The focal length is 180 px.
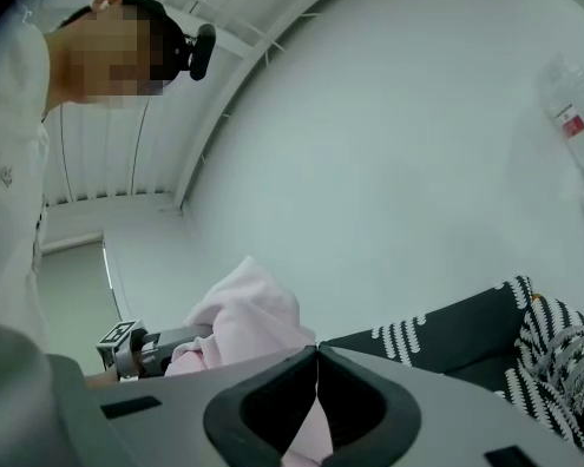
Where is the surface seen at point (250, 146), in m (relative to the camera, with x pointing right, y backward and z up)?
(-0.342, -1.408, 0.707)

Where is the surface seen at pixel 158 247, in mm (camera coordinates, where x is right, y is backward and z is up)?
(-1513, -1812, -112)

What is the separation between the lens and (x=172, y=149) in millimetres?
1673

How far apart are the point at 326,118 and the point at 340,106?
4.18 inches

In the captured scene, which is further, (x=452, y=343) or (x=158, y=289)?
(x=158, y=289)

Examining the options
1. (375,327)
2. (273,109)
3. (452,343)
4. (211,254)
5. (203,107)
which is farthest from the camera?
(211,254)

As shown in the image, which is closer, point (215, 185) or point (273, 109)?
point (273, 109)

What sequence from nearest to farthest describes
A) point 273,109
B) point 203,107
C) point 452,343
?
1. point 452,343
2. point 273,109
3. point 203,107

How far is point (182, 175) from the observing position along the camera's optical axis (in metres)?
1.853

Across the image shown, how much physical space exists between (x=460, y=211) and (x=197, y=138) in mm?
2072

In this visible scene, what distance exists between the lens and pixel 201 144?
1.641 m

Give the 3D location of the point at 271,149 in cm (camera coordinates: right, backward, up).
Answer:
(-15.2, -126.3, 61.3)

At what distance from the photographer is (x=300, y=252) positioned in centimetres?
115.3

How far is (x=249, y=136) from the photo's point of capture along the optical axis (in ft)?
4.639

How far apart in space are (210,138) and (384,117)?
1.787 m

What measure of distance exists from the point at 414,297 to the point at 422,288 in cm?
6.5

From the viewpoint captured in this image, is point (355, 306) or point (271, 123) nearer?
point (355, 306)

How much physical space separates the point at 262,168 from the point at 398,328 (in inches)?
54.34

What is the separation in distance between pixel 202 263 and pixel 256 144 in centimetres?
148.7

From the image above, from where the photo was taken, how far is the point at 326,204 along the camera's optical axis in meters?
1.011

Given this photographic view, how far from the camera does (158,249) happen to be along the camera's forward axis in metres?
1.799

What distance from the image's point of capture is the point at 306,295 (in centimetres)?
114.4

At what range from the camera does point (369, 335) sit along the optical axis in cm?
83.3
